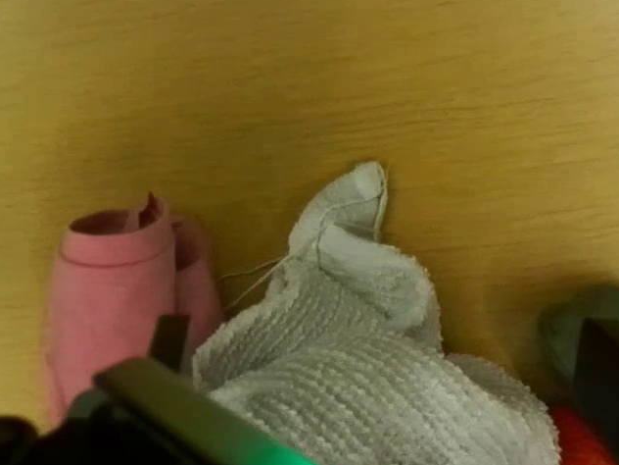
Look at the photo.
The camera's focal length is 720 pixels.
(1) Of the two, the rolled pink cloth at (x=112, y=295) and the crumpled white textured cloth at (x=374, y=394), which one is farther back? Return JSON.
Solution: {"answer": "rolled pink cloth"}
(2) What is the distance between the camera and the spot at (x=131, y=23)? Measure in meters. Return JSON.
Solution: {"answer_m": 0.311}
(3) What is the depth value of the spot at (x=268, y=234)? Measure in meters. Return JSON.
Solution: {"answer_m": 0.321}
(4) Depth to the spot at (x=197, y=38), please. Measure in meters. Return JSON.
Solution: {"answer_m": 0.309}
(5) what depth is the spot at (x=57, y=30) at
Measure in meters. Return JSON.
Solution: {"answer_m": 0.315}
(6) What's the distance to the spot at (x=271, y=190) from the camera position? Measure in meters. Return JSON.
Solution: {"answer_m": 0.317}
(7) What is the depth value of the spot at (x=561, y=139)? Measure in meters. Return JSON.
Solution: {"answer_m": 0.301}
